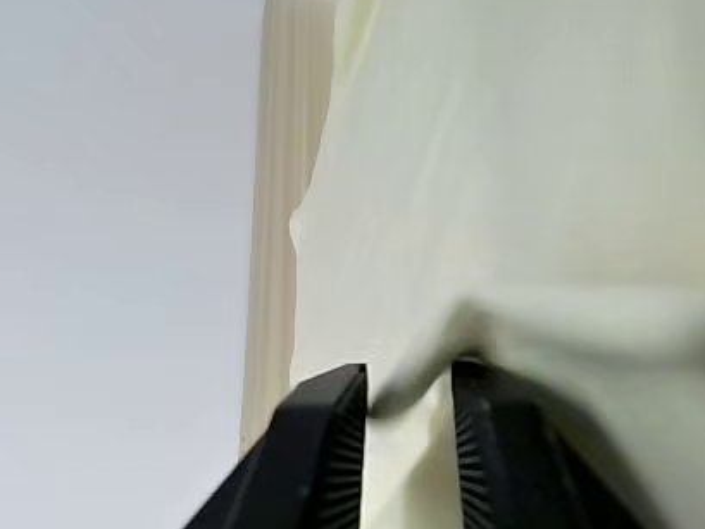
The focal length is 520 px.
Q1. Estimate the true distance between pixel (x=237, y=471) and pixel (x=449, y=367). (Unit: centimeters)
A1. 4

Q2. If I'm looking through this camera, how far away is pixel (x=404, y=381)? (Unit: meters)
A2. 0.10

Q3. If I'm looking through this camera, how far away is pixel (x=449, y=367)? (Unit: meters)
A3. 0.09

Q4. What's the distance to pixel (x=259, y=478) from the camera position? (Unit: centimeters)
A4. 6

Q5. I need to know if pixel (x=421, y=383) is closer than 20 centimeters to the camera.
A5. Yes.

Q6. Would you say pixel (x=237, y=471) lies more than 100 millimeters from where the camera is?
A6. No.

